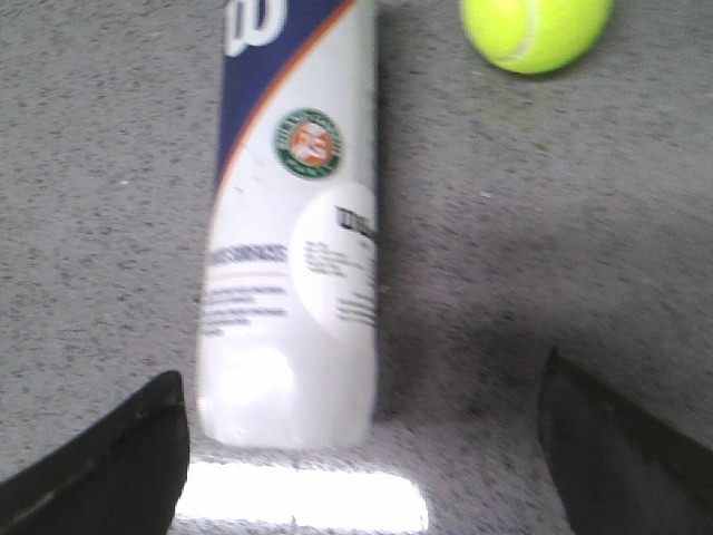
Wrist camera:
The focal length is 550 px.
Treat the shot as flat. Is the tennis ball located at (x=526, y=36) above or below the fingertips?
above
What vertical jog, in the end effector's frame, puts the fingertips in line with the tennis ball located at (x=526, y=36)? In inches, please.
up 3.0 inches
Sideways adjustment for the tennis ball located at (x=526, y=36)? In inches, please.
right 2.8 inches
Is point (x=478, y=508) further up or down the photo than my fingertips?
down
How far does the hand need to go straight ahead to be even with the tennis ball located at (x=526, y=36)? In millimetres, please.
165 millimetres
